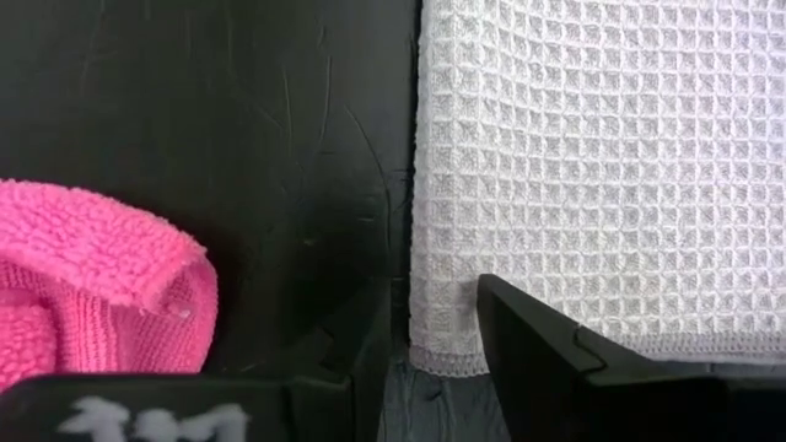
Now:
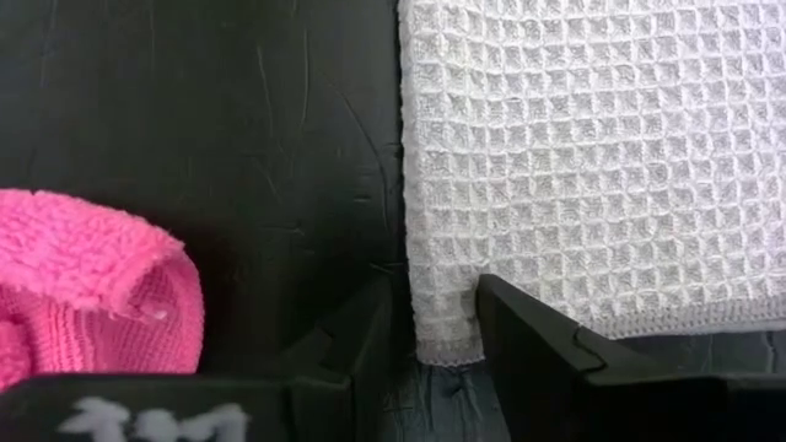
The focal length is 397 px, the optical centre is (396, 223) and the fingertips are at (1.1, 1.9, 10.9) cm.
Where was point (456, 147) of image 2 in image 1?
[463, 169]
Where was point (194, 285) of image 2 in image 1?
[212, 287]
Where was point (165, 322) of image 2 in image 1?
[184, 318]
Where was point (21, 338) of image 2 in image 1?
[50, 321]
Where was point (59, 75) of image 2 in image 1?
[99, 79]
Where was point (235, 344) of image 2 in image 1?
[240, 340]
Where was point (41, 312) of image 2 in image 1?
[70, 299]
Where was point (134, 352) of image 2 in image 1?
[149, 341]
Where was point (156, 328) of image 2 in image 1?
[173, 322]
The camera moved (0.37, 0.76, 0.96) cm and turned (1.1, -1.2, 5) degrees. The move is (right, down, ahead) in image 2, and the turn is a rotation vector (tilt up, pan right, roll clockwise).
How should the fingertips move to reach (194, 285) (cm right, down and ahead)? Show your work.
Match in image 1: (212, 287)
Lens distortion: small
Corrected for the turn = (212, 287) rotated by (-1.1, 1.2, -5) degrees = (228, 310)
Parallax in x = 228 - 194 = 34 px
Pixels from centre = 228 - 396 = -168 px
Depth = (focal length × move right - pixels from centre × move ahead) / parallax = (397 × 0.37 - (-168) × 0.96) / 34 = (146.89 - (-161.28)) / 34 = 308.17 / 34 = 9.1 cm
Right of the camera = (x - centre x) × depth / focal length = (194 - 396) × 9.1 / 397 = -4.6 cm
Down from the camera = (y - centre y) × depth / focal length = (285 - 223) × 9.1 / 397 = 1.4 cm
Offset = (right, down, depth) - fingertips = (-4.6, 1.4, 9.1) - (1.1, 1.9, 10.9) = (-5.7, -0.5, -1.8) cm
Between the fingers? no
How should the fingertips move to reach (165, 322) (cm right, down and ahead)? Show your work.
Match in image 1: (184, 318)
Lens distortion: small
Corrected for the turn = (184, 318) rotated by (-1.1, 1.2, -5) degrees = (203, 343)
Parallax in x = 203 - 165 = 38 px
Pixels from centre = 203 - 396 = -193 px
Depth = (focal length × move right - pixels from centre × move ahead) / parallax = (397 × 0.37 - (-193) × 0.96) / 38 = (146.89 - (-185.28)) / 38 = 332.17 / 38 = 8.7 cm
Right of the camera = (x - centre x) × depth / focal length = (165 - 396) × 8.7 / 397 = -5.1 cm
Down from the camera = (y - centre y) × depth / focal length = (322 - 223) × 8.7 / 397 = 2.2 cm
Offset = (right, down, depth) - fingertips = (-5.1, 2.2, 8.7) - (1.1, 1.9, 10.9) = (-6.2, 0.3, -2.2) cm
Between the fingers? no
